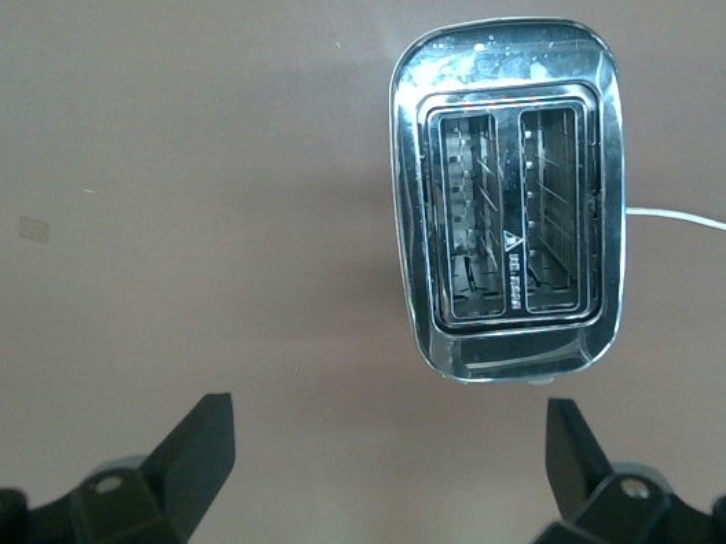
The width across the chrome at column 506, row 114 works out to 0.153 metres.
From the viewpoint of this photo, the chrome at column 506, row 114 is 0.347 metres away.
